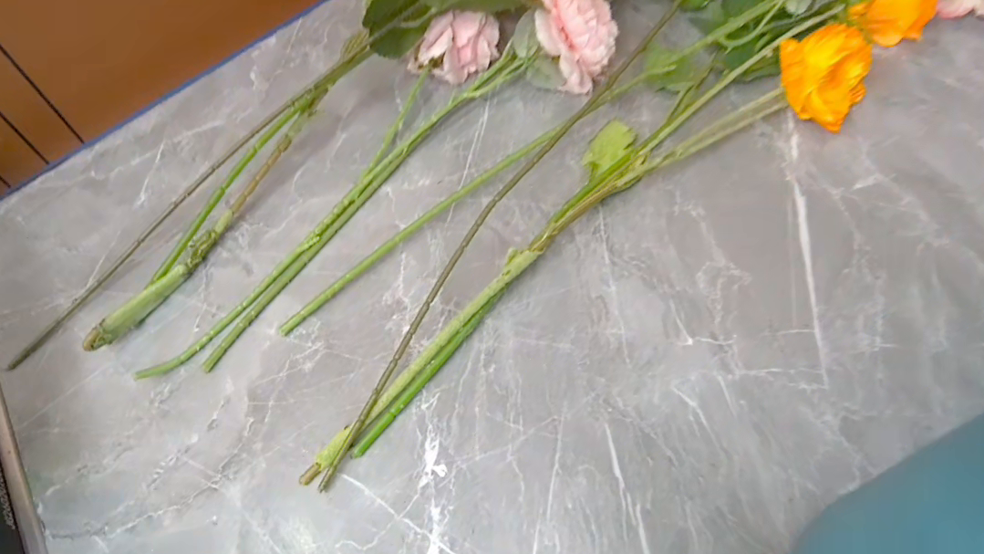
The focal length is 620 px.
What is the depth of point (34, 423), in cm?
38.6
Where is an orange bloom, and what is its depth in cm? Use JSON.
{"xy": [828, 62], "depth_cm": 37.4}
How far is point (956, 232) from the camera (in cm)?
35.2
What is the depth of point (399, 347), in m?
0.37
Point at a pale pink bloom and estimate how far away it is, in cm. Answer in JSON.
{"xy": [573, 20], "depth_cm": 41.7}
